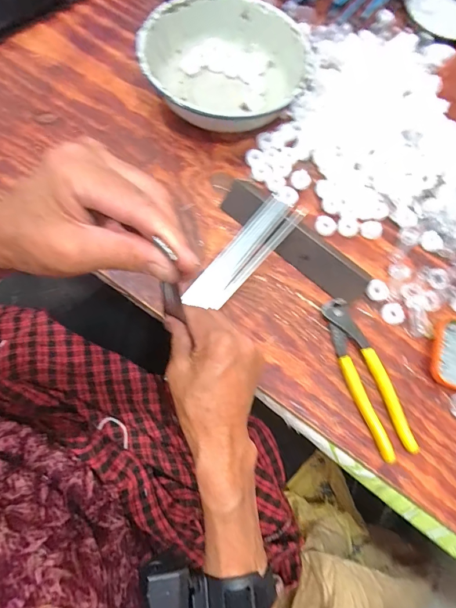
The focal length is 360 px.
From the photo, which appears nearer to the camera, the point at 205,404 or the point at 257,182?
the point at 205,404

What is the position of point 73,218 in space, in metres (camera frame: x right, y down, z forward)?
(-0.087, -0.049, 0.206)

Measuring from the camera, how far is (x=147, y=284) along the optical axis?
0.40 m

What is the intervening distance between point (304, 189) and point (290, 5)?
0.34m

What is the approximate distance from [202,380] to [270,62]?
1.507ft

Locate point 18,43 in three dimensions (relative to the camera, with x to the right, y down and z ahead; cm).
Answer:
(-28.6, -35.6, 49.7)

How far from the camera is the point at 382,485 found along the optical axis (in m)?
0.37

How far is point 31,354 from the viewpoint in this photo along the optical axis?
1.575 feet

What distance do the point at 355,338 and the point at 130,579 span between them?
1.133 ft

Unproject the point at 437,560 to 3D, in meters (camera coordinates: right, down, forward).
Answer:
(0.449, 0.551, 0.776)

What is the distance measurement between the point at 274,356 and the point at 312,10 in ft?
1.78

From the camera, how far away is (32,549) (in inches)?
8.87

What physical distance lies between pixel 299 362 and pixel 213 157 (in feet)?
0.92

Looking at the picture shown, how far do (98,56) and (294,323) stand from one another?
461 mm

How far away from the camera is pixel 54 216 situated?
203 mm

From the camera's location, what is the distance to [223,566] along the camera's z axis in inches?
10.34

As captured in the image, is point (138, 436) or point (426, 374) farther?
point (138, 436)

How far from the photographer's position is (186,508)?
45.7 cm

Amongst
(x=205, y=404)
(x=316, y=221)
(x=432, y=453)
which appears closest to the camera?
(x=205, y=404)

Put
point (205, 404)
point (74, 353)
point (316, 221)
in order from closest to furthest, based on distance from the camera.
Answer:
point (205, 404) < point (316, 221) < point (74, 353)

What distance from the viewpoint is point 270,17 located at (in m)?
0.48

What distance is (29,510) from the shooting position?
26.2cm

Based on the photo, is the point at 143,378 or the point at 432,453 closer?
the point at 432,453
